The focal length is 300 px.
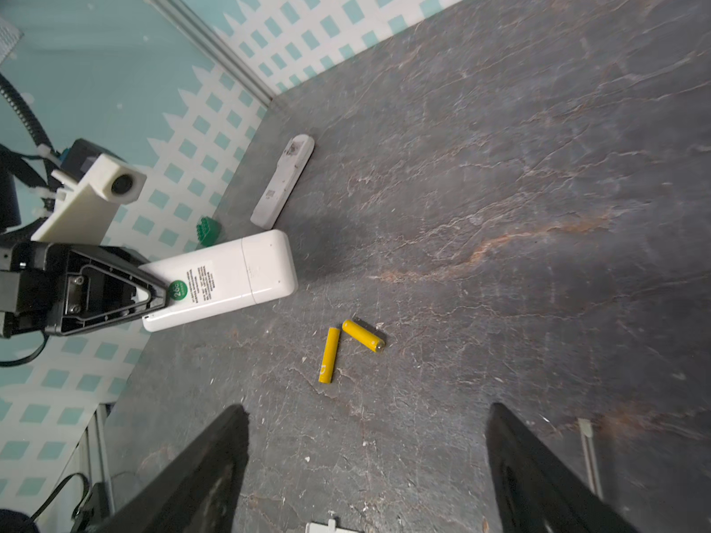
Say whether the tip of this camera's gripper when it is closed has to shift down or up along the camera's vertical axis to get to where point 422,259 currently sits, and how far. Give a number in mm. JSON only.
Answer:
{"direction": "up", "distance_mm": 53}

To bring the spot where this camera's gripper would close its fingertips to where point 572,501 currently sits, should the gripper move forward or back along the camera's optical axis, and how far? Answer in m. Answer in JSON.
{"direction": "back", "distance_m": 0.037}

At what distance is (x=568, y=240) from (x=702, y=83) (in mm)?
110

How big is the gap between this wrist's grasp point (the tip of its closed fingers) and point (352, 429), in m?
0.146

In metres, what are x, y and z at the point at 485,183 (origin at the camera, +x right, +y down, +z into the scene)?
(0.103, -0.061, 0.229)

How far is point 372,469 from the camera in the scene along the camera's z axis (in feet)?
0.673

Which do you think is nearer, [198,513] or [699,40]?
[198,513]

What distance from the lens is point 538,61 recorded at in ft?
0.780

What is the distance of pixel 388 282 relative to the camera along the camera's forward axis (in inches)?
10.11

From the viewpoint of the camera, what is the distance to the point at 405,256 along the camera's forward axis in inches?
10.06

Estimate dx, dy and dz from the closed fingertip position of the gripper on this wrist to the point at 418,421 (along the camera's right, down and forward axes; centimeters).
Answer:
(3.9, 4.7, 10.1)

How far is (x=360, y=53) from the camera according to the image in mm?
470

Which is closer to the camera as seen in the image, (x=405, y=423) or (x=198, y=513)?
(x=198, y=513)

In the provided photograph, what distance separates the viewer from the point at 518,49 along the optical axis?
25.7 centimetres

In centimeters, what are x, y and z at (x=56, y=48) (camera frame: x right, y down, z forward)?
(-51.1, -35.1, 51.9)

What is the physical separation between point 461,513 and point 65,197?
35.2cm

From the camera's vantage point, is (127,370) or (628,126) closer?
(628,126)

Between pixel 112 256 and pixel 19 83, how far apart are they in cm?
50.8

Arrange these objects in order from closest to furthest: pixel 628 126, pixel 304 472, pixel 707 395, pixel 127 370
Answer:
pixel 707 395 < pixel 628 126 < pixel 304 472 < pixel 127 370

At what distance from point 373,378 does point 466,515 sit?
94 mm

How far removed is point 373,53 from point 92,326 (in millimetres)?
460

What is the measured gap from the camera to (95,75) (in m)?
0.555

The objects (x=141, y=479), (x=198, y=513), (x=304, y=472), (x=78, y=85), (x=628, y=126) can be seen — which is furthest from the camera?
(x=78, y=85)

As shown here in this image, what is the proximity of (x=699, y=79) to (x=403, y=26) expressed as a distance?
0.397 m

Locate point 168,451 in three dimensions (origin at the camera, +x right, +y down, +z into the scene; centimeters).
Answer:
(-22.8, 21.2, 38.6)

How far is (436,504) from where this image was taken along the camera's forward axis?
6.81 inches

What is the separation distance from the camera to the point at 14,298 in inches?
8.69
